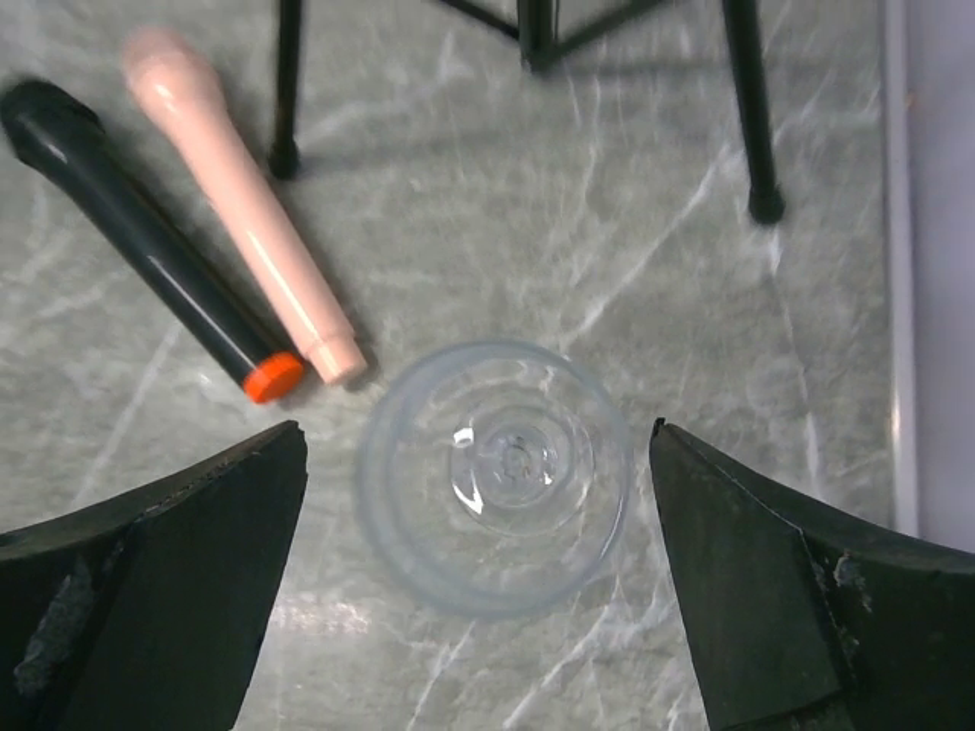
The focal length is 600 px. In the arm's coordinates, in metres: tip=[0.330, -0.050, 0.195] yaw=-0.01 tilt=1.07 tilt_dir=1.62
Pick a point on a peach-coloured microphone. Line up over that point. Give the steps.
Peach-coloured microphone: at (174, 84)
Going straight down, the gripper lands at: (525, 458)
Offset right in the image ≈ -0.193 m
Offset up in the image ≈ 0.204 m
Image right, in the arm's axes = (cos(yaw), sin(yaw)) = (cos(-0.01), sin(-0.01)) = (1.000, -0.010)
Image up, in the arm's axes = (-sin(yaw), cos(yaw)) = (0.010, 1.000)
Move = offset right × image right + offset up × image up = -0.193 × (1.000, -0.010) + 0.204 × (0.010, 1.000) = (-0.191, 0.206) m
New position = tip + move = (0.330, -0.050) + (-0.191, 0.206) = (0.139, 0.156) m
Length of the move = √((-0.191)² + 0.206²) = 0.281 m
Already lined up (within 0.02 m)? 0.281 ≥ 0.02, so no
